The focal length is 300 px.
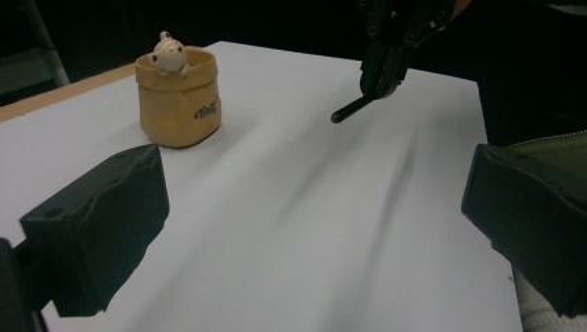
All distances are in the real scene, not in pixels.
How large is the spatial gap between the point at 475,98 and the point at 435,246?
0.32m

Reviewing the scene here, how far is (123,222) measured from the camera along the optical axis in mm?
68

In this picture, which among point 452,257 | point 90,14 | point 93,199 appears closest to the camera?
point 93,199

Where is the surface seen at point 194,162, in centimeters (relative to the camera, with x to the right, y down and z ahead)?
(-9.5, -0.4, 28.7)

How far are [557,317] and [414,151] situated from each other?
17.3 centimetres

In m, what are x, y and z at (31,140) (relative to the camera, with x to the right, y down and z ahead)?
(-0.274, -0.027, 0.311)

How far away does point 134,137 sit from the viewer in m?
0.32

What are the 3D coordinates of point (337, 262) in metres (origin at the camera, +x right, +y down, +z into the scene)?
(0.029, 0.064, 0.199)

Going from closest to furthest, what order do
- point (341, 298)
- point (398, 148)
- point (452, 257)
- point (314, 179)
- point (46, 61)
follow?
point (341, 298) < point (452, 257) < point (314, 179) < point (398, 148) < point (46, 61)

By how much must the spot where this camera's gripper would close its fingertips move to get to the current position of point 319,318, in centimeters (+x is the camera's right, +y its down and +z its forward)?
(0.4, 8.4, 5.6)

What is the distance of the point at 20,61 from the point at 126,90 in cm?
152.1

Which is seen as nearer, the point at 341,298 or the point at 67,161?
the point at 341,298

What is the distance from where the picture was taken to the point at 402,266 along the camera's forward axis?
199mm

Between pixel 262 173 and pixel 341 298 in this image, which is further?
pixel 262 173

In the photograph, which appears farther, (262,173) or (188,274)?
(262,173)

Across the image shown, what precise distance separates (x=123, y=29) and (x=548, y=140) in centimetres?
251.4

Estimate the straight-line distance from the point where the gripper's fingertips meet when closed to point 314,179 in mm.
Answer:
161

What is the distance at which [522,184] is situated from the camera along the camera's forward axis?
0.229ft

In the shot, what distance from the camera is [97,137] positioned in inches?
12.62

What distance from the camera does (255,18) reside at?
0.90 meters

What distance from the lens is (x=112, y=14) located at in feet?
6.60

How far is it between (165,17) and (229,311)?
136.4cm

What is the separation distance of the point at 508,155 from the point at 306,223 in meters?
0.16

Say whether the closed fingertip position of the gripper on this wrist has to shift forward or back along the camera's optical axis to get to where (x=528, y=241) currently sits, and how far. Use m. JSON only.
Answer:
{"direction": "back", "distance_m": 0.042}

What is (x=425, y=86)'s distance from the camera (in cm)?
47.6

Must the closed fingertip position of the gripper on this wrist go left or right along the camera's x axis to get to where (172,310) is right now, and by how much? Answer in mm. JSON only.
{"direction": "left", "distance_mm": 78}

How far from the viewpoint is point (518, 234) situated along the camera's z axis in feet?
0.23
